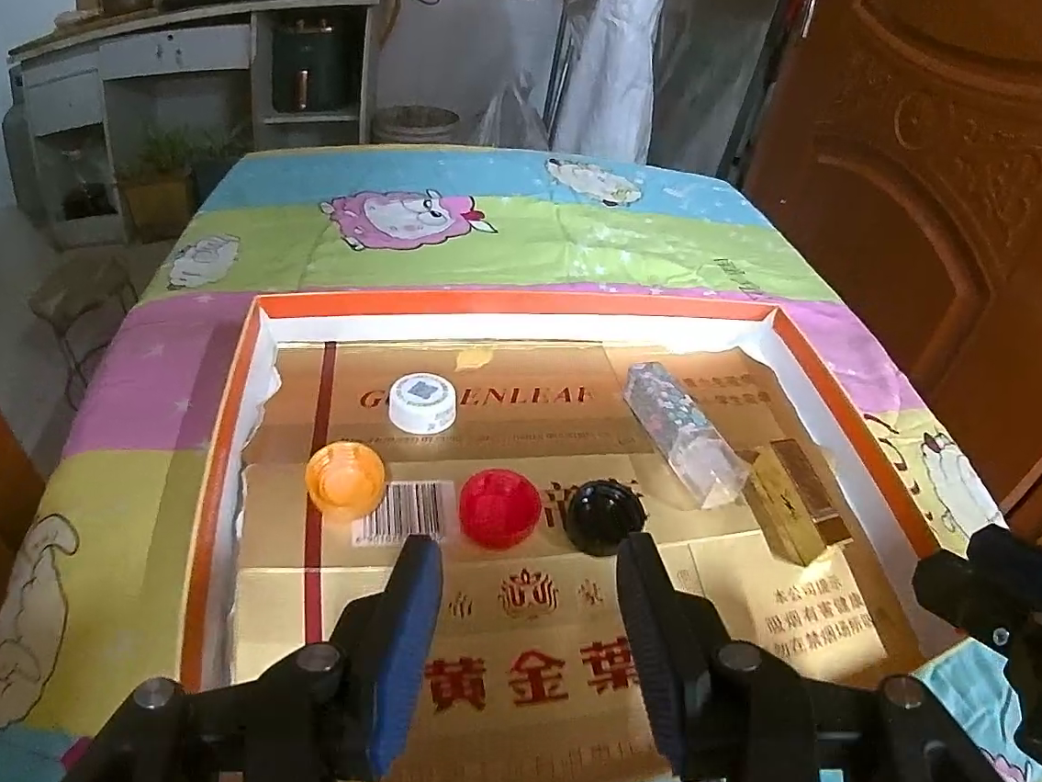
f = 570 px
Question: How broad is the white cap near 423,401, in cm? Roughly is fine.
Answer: The white cap near 423,401: about 3 centimetres.

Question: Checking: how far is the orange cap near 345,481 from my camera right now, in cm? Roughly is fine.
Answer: 21 centimetres from the camera.

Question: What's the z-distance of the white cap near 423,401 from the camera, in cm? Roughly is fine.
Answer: Close to 24 centimetres.

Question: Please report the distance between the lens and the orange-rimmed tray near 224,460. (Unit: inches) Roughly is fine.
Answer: Close to 8 inches.

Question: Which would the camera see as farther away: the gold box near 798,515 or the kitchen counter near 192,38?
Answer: The kitchen counter lies farther out.

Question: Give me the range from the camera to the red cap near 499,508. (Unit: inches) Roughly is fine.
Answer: Somewhere near 8 inches.

